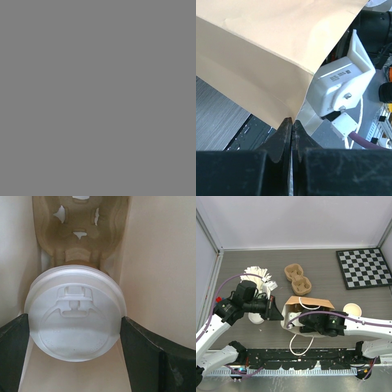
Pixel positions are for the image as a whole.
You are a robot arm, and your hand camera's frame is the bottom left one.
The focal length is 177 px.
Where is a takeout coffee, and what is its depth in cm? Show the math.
Location: (74, 318)
Opposite edges: (62, 360), (86, 266)
Apparent size = √((86 − 62)² + (360 − 266)²) = 97 px
Real size ≈ 8.3 cm
Distance from the camera = focal length × real size / apparent size = 177 × 8.3 / 97 = 15.1 cm
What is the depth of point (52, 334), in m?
0.144
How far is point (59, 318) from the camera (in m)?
0.139
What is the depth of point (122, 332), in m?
0.134
